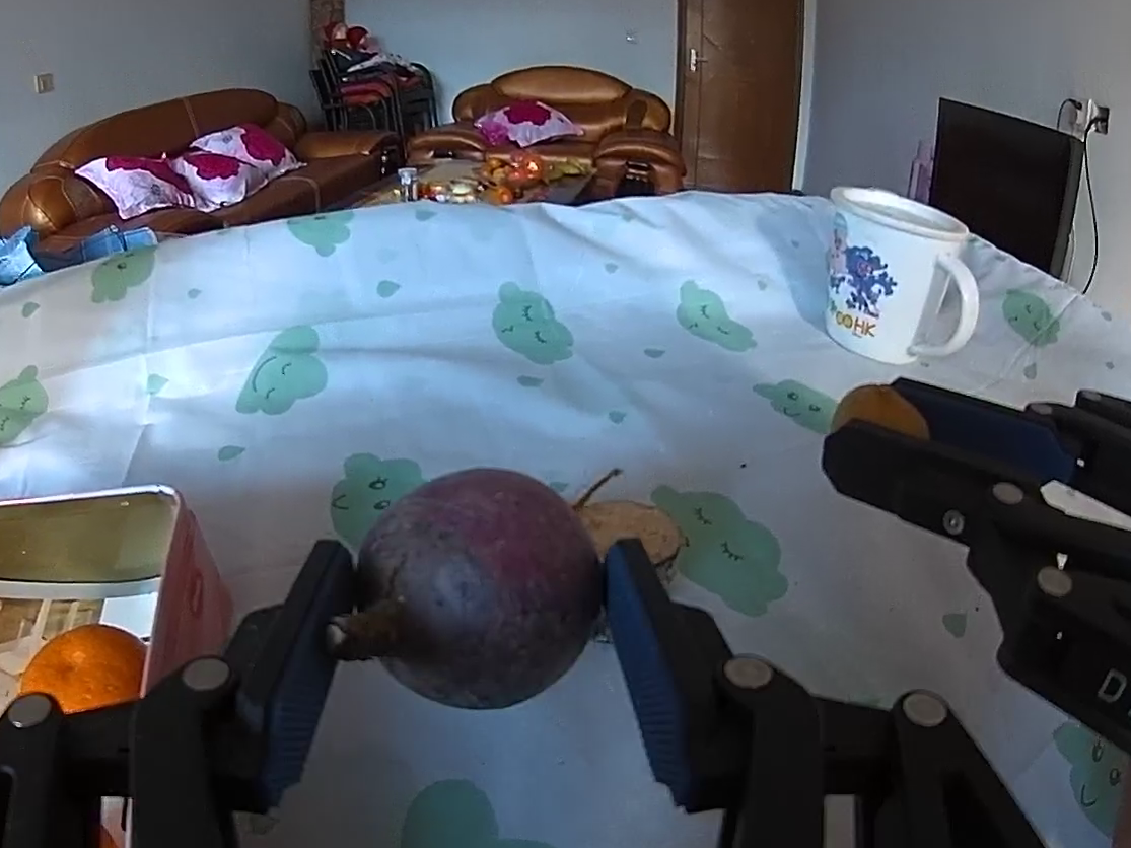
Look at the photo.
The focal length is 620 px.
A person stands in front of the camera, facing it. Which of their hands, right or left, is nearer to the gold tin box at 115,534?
Right.
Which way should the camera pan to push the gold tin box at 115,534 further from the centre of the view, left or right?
Right.
